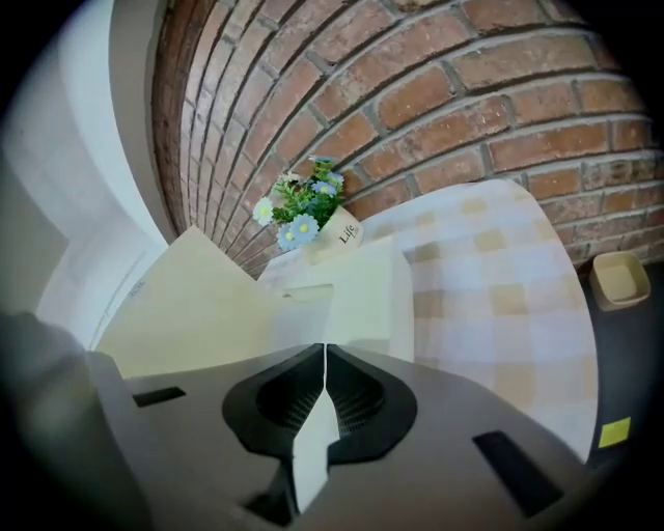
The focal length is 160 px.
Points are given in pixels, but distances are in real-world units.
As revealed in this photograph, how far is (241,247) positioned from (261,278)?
0.226 metres

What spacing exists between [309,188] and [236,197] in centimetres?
33.2

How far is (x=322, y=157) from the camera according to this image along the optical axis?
22.0 centimetres

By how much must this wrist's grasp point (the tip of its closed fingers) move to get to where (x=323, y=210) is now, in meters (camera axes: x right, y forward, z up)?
(-0.005, 0.142, 0.145)

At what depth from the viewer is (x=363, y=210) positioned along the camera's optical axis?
0.305 metres

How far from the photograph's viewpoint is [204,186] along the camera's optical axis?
428 mm

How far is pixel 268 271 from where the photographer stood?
61.2 centimetres

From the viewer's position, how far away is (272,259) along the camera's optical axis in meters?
0.663

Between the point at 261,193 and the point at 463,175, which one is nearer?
the point at 463,175

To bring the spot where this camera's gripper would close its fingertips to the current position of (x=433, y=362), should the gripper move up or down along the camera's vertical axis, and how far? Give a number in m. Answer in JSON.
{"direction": "down", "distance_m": 0.030}

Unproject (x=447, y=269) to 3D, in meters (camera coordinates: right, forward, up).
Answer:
(0.127, 0.147, -0.003)

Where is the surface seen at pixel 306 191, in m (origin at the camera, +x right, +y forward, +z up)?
(-0.037, 0.228, 0.115)

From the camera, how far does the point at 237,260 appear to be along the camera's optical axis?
911 millimetres

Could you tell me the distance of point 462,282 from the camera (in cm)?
12.8

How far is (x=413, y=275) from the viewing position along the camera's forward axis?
17.5cm

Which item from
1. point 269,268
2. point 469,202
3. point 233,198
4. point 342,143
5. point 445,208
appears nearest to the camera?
point 469,202

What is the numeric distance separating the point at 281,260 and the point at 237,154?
366mm

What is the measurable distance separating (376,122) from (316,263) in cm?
24.7

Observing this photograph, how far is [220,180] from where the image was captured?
0.384 m

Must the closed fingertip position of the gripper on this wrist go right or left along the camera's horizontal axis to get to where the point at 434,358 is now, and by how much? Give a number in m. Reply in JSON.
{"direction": "right", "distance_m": 0.096}

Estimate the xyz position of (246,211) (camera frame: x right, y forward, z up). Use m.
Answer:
(-0.271, 0.458, 0.178)

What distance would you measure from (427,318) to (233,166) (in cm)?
49.5

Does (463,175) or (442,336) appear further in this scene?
(463,175)

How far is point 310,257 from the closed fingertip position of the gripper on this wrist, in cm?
19.1

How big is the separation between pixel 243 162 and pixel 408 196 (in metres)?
0.371

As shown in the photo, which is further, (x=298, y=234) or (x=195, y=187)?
(x=195, y=187)

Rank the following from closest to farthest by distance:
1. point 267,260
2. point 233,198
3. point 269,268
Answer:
1. point 233,198
2. point 269,268
3. point 267,260
